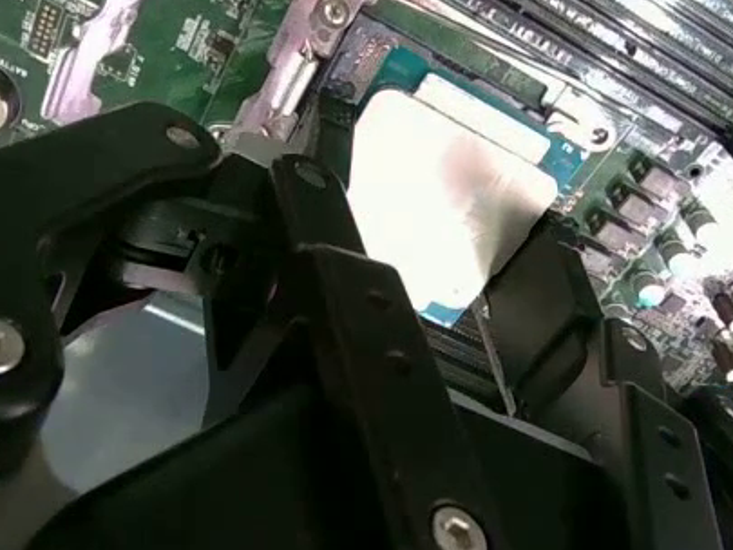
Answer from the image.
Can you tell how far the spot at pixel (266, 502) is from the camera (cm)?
Approximately 6.6 centimeters.
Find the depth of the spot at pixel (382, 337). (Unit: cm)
Approximately 8.1 centimeters.
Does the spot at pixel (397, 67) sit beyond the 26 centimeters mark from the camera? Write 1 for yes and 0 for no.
0
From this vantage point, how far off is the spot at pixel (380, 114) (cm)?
Approximately 13.4 centimeters.
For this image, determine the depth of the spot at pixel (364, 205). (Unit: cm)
Approximately 14.5 centimeters.
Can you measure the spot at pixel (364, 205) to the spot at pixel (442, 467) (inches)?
Approximately 3.3 inches.
